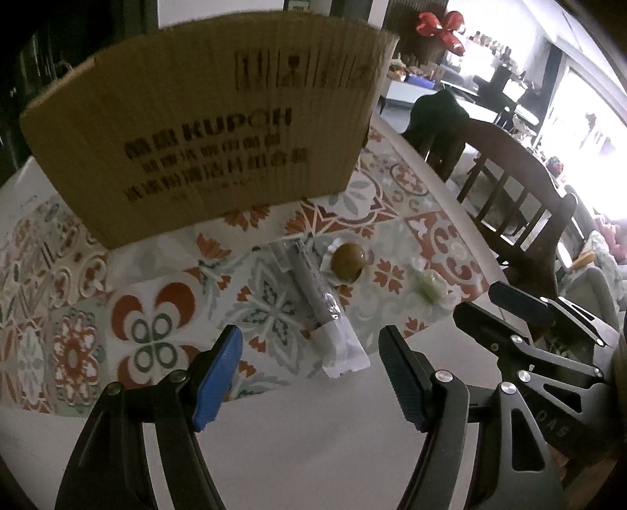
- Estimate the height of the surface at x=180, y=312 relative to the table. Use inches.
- 0.0 inches.
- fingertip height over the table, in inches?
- 1.0 inches.
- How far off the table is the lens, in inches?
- 6.2 inches.
